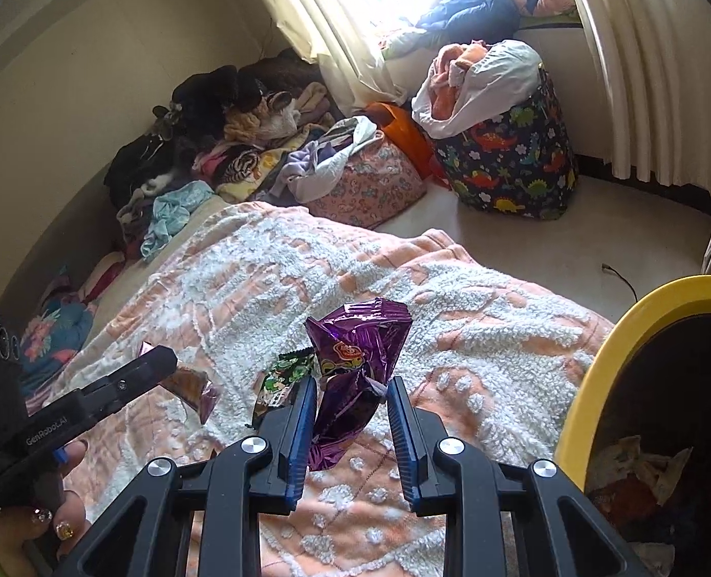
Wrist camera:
From the camera's point of view, which is nearer: point <262, 337> or point <227, 66>?
=> point <262, 337>
which is deeper point <557, 498> or point <241, 80>
=> point <241, 80>
From where this photo was taken, how far away is point <374, 330> (cm)? A rough figure will do. Number only.
=> 13
Say the depth of point <157, 197>. Measure in cm. A rough figure will do. Number only.
=> 124
From the camera, how far is point <221, 131> (cm)? A rough figure will do. Number only.
=> 139
